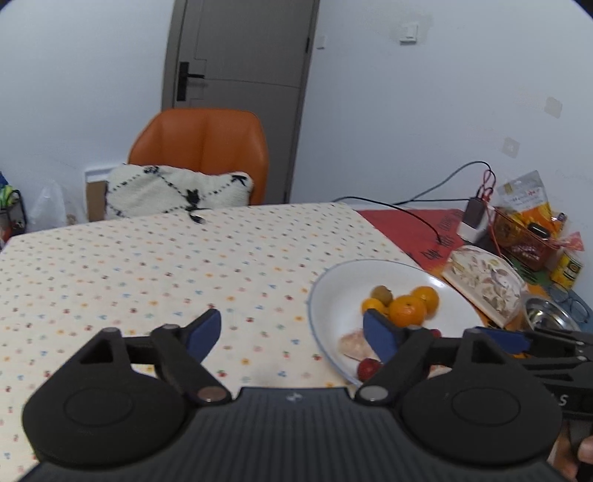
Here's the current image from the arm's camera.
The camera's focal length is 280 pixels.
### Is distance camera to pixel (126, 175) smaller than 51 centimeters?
No

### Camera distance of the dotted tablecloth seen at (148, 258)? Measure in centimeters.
34.3 centimeters

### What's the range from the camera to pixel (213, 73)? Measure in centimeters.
132.3 centimeters

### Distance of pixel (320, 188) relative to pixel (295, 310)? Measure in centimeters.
137.7 centimeters

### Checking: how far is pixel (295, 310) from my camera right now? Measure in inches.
12.0 inches

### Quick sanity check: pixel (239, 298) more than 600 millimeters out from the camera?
No

